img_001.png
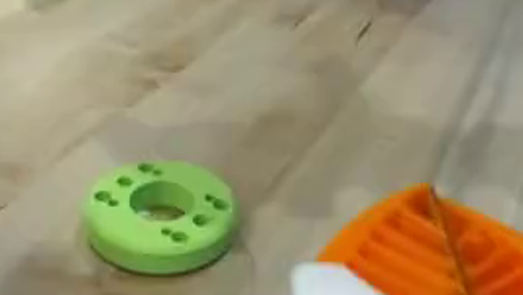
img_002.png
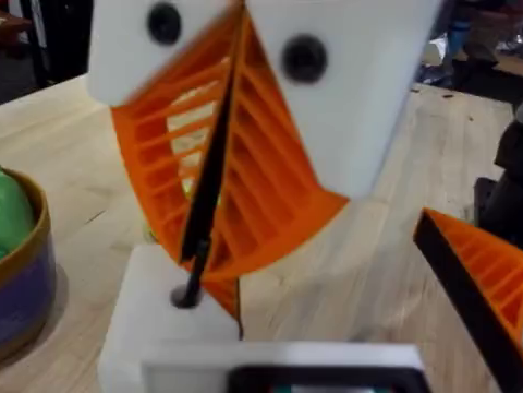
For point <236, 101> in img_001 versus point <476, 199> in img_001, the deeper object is point <236, 101> in img_001.
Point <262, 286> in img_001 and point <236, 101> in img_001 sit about 20 cm from each other.
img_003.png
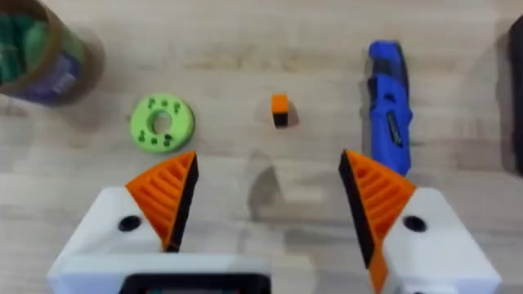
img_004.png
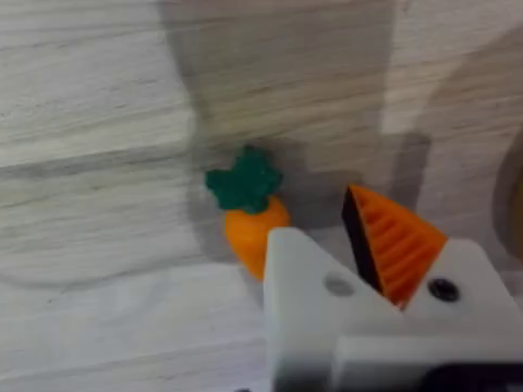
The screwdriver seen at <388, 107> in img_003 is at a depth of 39 cm.
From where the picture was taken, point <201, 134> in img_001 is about 52 cm away.
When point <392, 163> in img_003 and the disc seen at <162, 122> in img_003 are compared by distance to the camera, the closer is point <392, 163> in img_003.
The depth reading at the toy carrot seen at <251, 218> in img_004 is 19 cm.
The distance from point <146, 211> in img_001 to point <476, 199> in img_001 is 22 cm.
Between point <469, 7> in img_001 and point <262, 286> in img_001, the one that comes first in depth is point <262, 286> in img_001.
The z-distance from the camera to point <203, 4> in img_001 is 72 cm.
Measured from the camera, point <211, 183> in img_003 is 43 cm away.
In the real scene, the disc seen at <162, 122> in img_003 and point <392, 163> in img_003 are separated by 33 cm, point to point.
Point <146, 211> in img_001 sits 43 cm from the camera.
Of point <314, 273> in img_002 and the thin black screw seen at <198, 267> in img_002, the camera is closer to the thin black screw seen at <198, 267> in img_002.
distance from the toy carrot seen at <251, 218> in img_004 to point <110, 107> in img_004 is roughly 8 cm
